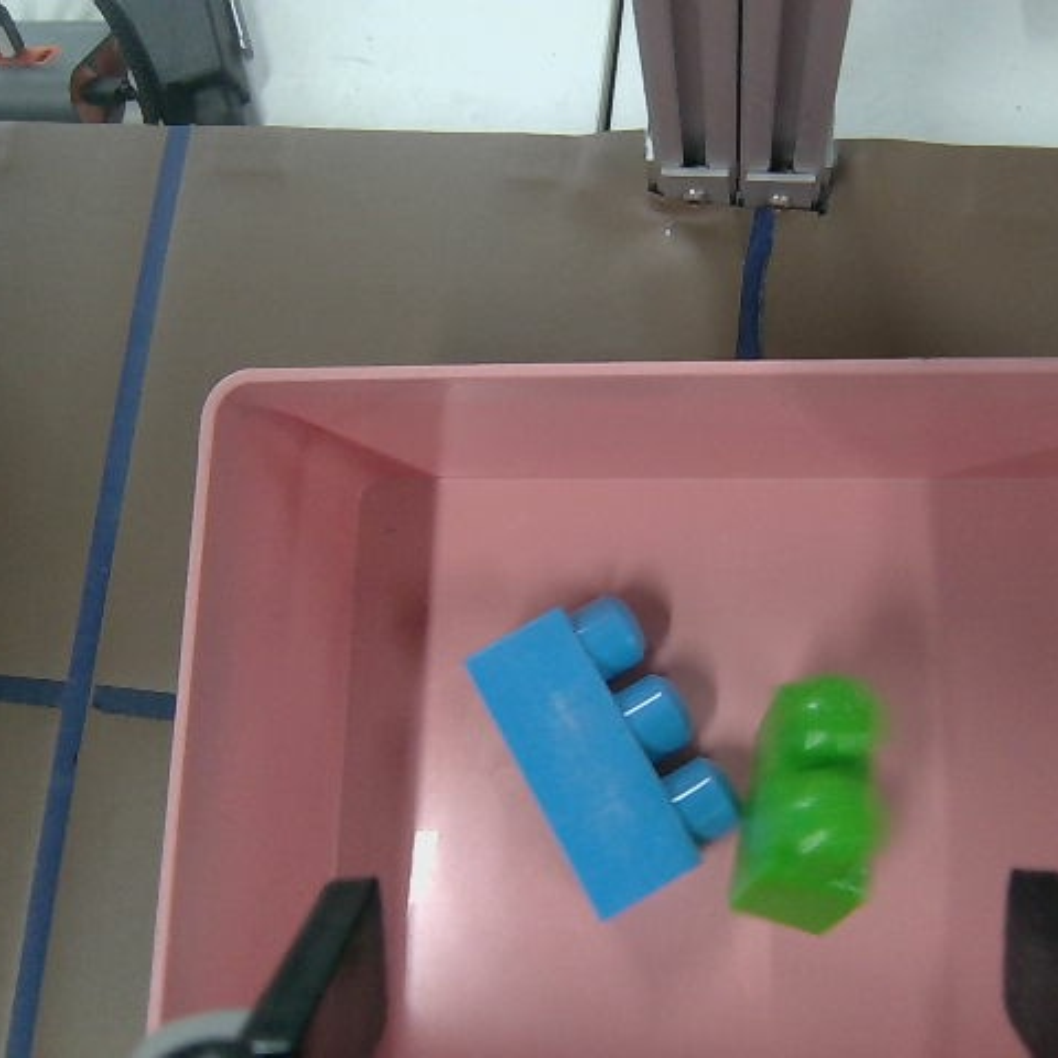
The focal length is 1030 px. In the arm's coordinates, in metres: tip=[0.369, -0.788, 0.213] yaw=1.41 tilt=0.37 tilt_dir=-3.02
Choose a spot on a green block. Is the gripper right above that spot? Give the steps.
Green block: at (805, 805)
Where the gripper would land: (714, 834)
Offset right in the image ≈ 0.028 m
Offset up in the image ≈ 0.010 m
Image right, in the arm's axes = (cos(yaw), sin(yaw)) = (cos(1.41), sin(1.41)) = (0.160, 0.987)
Image up, in the arm's axes = (-sin(yaw), cos(yaw)) = (-0.987, 0.160)
Move = offset right × image right + offset up × image up = 0.028 × (0.160, 0.987) + 0.010 × (-0.987, 0.160) = (-0.005, 0.029) m
New position = tip + move = (0.369, -0.788) + (-0.005, 0.029) = (0.364, -0.759) m
Length of the move = √((-0.005)² + 0.029²) = 0.029 m
Lined up (within 0.02 m)? 0.029 ≥ 0.02, so no
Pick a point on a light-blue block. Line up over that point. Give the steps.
Light-blue block: at (596, 763)
Where the gripper would land: (714, 834)
Offset right in the image ≈ -0.037 m
Offset up in the image ≈ 0.023 m
Image right, in the arm's axes = (cos(yaw), sin(yaw)) = (cos(1.41), sin(1.41)) = (0.160, 0.987)
Image up, in the arm's axes = (-sin(yaw), cos(yaw)) = (-0.987, 0.160)
Move = offset right × image right + offset up × image up = -0.037 × (0.160, 0.987) + 0.023 × (-0.987, 0.160) = (-0.029, -0.033) m
New position = tip + move = (0.369, -0.788) + (-0.029, -0.033) = (0.340, -0.821) m
Length of the move = √((-0.029)² + (-0.033)²) = 0.044 m
Lined up to begin with (within 0.02 m)? 0.044 ≥ 0.02, so no
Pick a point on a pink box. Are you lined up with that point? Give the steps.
Pink box: at (276, 708)
Where the gripper would land: (714, 834)
Offset right in the image ≈ -0.139 m
Offset up in the image ≈ 0.043 m
Image right, in the arm's axes = (cos(yaw), sin(yaw)) = (cos(1.41), sin(1.41)) = (0.160, 0.987)
Image up, in the arm's axes = (-sin(yaw), cos(yaw)) = (-0.987, 0.160)
Move = offset right × image right + offset up × image up = -0.139 × (0.160, 0.987) + 0.043 × (-0.987, 0.160) = (-0.065, -0.130) m
New position = tip + move = (0.369, -0.788) + (-0.065, -0.130) = (0.304, -0.918) m
Length of the move = √((-0.065)² + (-0.130)²) = 0.145 m
Lined up (within 0.02 m)? 0.145 ≥ 0.02, so no
